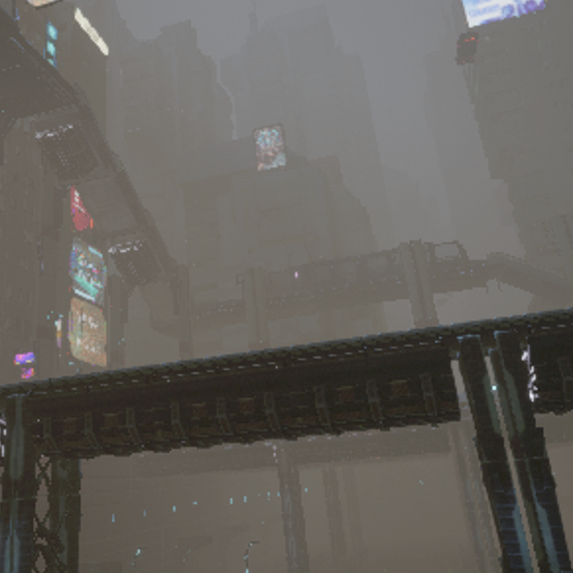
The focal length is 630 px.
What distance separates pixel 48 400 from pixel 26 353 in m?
42.2

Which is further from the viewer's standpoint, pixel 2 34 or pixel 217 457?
pixel 217 457

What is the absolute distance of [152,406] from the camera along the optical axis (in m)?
18.3

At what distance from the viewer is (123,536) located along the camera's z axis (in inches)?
1975

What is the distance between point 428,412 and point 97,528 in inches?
1494

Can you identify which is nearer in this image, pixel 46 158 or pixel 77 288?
pixel 46 158

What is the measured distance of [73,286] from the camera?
220ft

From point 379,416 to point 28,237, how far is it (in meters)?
51.4

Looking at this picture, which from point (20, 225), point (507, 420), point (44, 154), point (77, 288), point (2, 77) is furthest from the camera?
point (77, 288)

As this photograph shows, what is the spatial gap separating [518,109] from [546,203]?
42.9 feet

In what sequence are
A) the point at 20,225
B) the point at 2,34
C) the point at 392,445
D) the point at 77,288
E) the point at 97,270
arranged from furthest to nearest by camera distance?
the point at 97,270
the point at 77,288
the point at 20,225
the point at 392,445
the point at 2,34

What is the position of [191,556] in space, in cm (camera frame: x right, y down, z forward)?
(-955, 2561, 6303)

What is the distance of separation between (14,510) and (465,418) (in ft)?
121

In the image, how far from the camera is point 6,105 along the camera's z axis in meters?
45.7

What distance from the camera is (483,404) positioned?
53.7 feet

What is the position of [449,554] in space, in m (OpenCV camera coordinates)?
(17.78, 29.58, 76.79)

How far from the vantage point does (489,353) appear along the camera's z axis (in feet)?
63.1

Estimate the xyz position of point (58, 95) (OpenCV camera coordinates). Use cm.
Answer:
(-1805, -1512, 4660)

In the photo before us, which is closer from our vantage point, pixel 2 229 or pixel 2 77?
pixel 2 77

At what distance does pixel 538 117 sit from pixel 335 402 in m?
74.2

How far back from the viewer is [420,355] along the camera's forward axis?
16315 millimetres

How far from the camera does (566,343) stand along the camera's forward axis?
15745 millimetres

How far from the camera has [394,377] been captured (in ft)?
55.6
